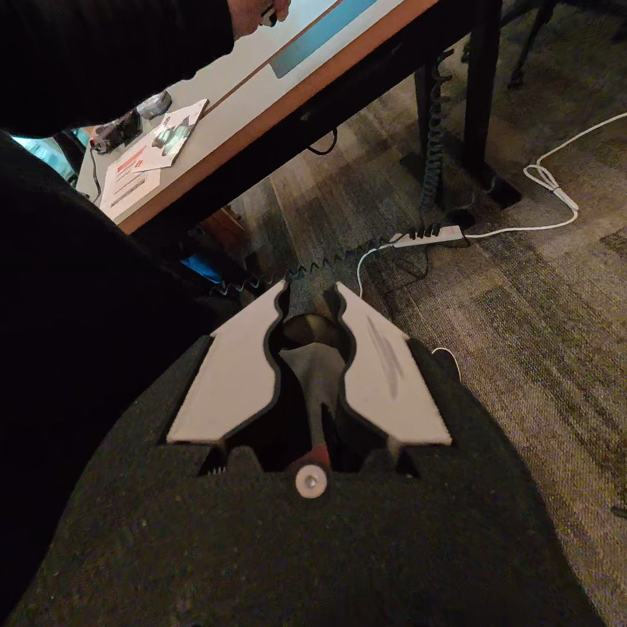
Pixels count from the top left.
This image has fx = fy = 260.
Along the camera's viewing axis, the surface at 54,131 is 307 mm out.
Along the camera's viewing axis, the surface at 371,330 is 99 mm out.
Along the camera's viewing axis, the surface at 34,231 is 169 mm out.
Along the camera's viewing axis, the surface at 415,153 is 1379 mm out.
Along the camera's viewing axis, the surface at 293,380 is 323 mm out.
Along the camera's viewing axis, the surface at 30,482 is 132 mm out.
